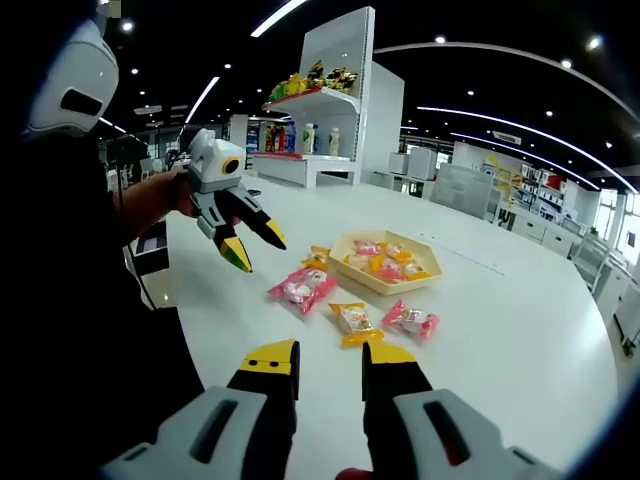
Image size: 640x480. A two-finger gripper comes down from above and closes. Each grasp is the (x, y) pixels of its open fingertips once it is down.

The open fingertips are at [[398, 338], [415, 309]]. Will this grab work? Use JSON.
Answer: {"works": true}

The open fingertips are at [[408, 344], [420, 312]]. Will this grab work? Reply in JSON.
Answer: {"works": true}

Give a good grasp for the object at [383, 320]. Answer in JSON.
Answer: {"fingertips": [[381, 314], [437, 336]]}

